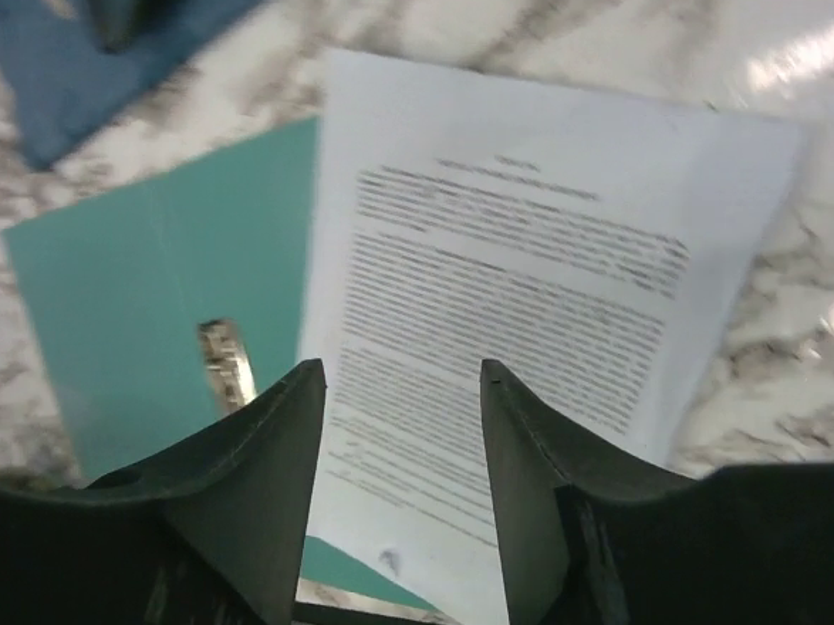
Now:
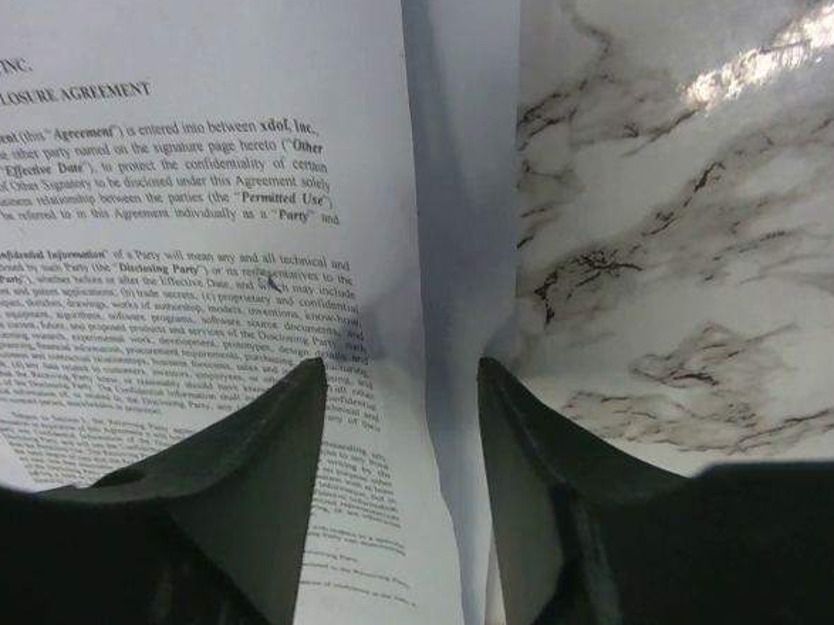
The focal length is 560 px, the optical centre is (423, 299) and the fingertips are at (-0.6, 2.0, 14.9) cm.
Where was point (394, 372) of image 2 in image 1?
[653, 396]
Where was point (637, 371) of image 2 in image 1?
[779, 425]
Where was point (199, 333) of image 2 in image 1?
[533, 334]
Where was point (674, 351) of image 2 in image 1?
[806, 417]
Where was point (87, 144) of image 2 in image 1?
[542, 212]
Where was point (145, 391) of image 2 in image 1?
[468, 360]
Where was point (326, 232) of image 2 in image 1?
[660, 300]
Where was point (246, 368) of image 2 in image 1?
[551, 366]
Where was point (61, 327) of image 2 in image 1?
[442, 303]
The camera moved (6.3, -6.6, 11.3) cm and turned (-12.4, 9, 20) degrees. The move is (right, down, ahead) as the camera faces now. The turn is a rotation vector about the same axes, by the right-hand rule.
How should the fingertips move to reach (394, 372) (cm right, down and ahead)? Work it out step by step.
In image 1: (653, 396)
Lens distortion: small
Corrected for the turn = (653, 396) rotated by (12.4, -9, -20) degrees = (555, 209)
Parallax in y = 209 − 372 = -163 px
Pixels from centre = 209 − 299 = -90 px
Depth = (focal length × move down − pixels from centre × move ahead) / parallax = (560 × (-6.6) − (-90) × 11.3) / (-163) = (-3696 − (-1017)) / (-163) = -2679 / (-163) = 16.4 cm
Right of the camera = (x − centre x) × depth / focal length = (394 − 423) × 16.4 / 560 = -0.8 cm
Down from the camera = (y − centre y) × depth / focal length = (372 − 299) × 16.4 / 560 = 2.1 cm
Offset = (right, down, depth) − fingertips = (-0.8, 2.1, 16.4) − (-0.6, 2.0, 14.9) = (-0.2, 0.1, 1.5) cm
Is that point where the fingertips would close? maybe
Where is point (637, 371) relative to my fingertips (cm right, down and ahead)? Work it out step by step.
In image 1: (779, 425)
Lens distortion: small
Corrected for the turn = (779, 425) rotated by (12.4, -9, -20) degrees = (666, 195)
Parallax in y = 195 − 371 = -176 px
Pixels from centre = 195 − 299 = -104 px
Depth = (focal length × move down − pixels from centre × move ahead) / parallax = (560 × (-6.6) − (-104) × 11.3) / (-176) = (-3696 − (-1175.2)) / (-176) = -2520.8 / (-176) = 14.3 cm
Right of the camera = (x − centre x) × depth / focal length = (637 − 423) × 14.3 / 560 = 5.5 cm
Down from the camera = (y − centre y) × depth / focal length = (371 − 299) × 14.3 / 560 = 1.8 cm
Offset = (right, down, depth) − fingertips = (5.5, 1.8, 14.3) − (-0.6, 2.0, 14.9) = (6.1, -0.2, -0.6) cm
Is that point where the fingertips would close? no
